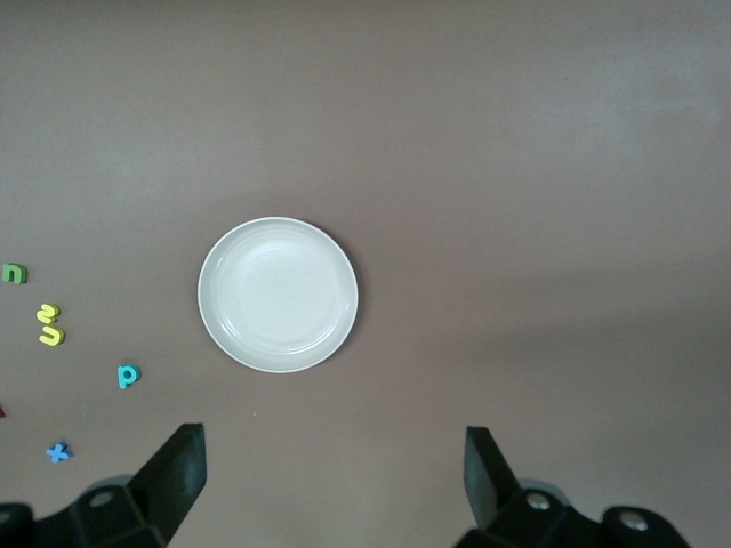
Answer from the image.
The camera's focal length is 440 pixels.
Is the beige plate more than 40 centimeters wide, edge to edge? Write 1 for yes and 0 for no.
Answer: 0
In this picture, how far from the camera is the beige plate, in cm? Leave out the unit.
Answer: 56.8
